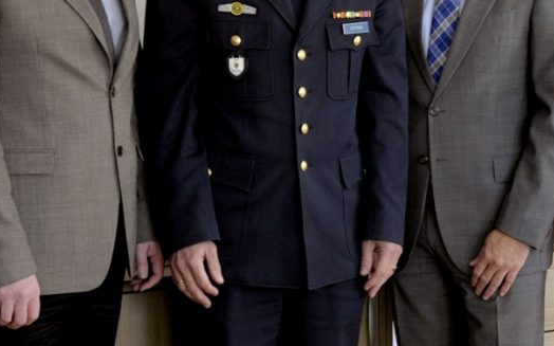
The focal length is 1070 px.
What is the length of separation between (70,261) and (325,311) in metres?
0.51

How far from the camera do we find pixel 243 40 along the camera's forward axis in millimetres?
2009

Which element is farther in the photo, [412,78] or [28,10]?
[412,78]

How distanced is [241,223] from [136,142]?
0.26 meters

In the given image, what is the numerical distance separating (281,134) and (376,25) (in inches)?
12.0

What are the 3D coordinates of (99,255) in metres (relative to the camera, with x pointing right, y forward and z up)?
(-0.33, 2.01, -0.15)

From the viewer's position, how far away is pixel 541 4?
2.15 meters

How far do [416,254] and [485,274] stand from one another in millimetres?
165

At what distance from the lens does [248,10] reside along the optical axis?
2.02m

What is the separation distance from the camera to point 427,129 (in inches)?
86.8

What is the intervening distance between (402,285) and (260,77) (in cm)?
59

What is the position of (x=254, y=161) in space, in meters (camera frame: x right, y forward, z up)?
(-0.04, 2.04, 0.02)

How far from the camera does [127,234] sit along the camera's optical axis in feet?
6.80

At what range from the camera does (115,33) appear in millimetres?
2076

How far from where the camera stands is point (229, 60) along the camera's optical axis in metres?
2.02

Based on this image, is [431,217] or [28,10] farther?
[431,217]

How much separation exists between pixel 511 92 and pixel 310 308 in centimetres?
60

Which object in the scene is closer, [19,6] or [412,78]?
[19,6]

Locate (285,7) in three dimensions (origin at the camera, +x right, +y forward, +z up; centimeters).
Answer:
(2, 202, 31)

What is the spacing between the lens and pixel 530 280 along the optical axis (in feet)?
7.29

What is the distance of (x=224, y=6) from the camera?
2.02 meters
